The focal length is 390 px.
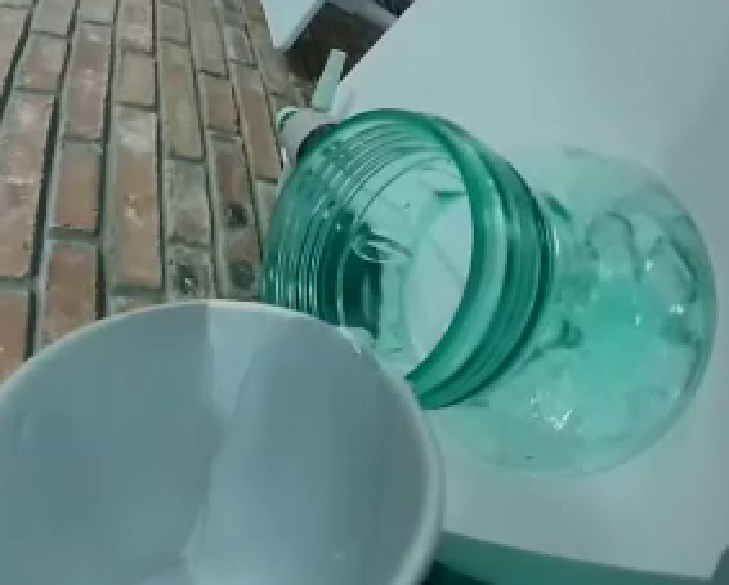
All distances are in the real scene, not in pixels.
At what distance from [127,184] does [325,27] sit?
0.563m

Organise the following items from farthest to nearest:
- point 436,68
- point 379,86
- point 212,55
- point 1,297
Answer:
point 212,55
point 379,86
point 436,68
point 1,297

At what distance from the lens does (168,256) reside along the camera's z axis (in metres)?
0.325

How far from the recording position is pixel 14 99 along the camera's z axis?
28.4 centimetres

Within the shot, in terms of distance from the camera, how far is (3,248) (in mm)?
230

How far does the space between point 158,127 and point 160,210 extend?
117mm

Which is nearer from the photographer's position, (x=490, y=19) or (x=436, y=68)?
(x=490, y=19)

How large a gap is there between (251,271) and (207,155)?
0.150 metres

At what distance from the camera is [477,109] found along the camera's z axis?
0.319 meters

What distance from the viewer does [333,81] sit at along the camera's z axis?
0.394 metres

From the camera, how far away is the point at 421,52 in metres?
0.354

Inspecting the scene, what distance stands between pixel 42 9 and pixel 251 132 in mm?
359

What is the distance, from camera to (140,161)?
34.8cm

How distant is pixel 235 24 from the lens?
555mm

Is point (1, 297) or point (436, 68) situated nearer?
point (1, 297)

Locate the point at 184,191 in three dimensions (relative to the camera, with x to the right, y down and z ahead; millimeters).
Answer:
(-175, -107, 364)

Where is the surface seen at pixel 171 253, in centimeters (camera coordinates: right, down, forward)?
(-17.2, -3.9, 32.8)

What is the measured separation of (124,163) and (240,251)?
15.2 centimetres

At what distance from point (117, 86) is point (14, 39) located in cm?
16.3

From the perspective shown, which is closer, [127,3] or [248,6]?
[127,3]

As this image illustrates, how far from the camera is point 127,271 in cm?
29.4

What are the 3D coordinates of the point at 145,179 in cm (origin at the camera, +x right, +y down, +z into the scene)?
(-20.9, -12.1, 34.3)

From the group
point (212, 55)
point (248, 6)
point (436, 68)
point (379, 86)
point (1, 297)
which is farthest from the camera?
point (248, 6)
